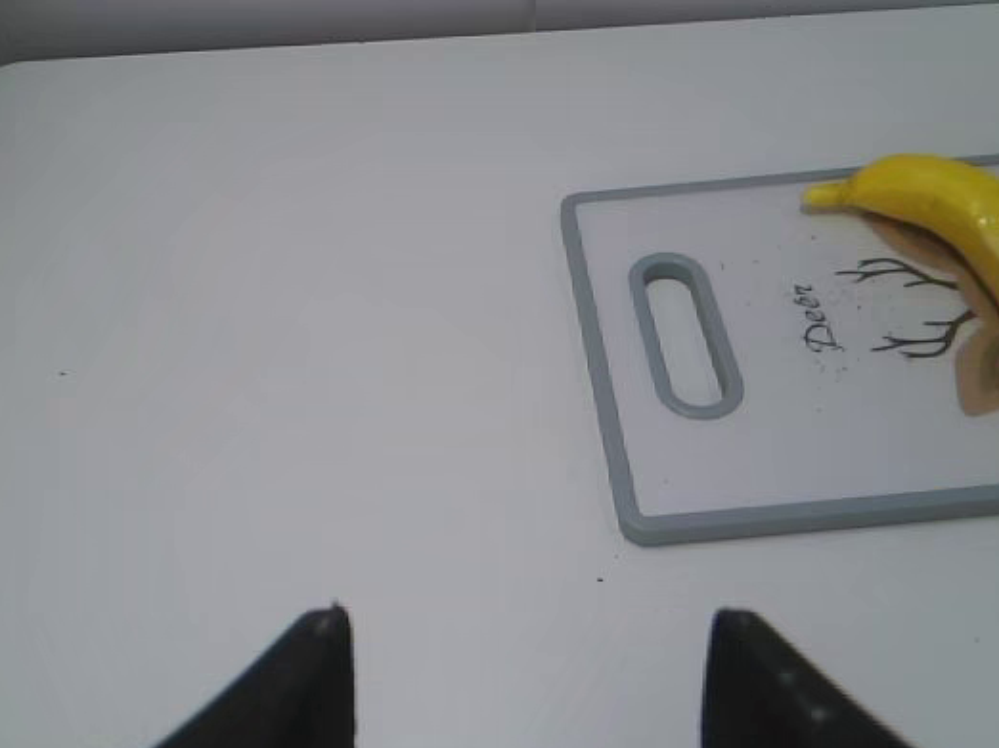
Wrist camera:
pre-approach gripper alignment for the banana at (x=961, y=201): right 22 cm / up 2 cm
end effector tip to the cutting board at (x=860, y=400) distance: 34 cm
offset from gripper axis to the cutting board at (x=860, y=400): right 15 cm / down 6 cm
